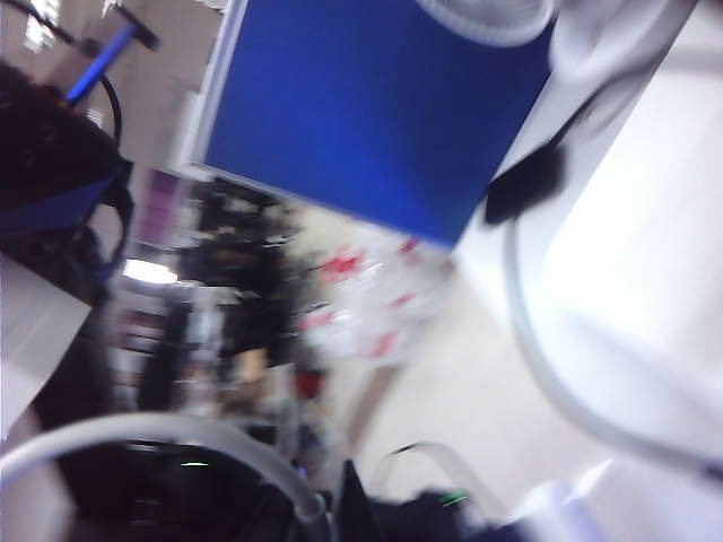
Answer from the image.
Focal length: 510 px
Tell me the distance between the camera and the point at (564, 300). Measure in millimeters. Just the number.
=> 614
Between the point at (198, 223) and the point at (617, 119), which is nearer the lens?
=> point at (617, 119)
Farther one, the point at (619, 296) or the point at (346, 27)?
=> point at (346, 27)
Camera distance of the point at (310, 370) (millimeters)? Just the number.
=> 2974
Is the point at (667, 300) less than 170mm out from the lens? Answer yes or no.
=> No
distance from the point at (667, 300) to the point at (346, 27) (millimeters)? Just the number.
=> 525
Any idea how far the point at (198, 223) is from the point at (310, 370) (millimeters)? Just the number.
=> 1933
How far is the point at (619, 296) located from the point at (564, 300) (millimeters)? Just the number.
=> 131
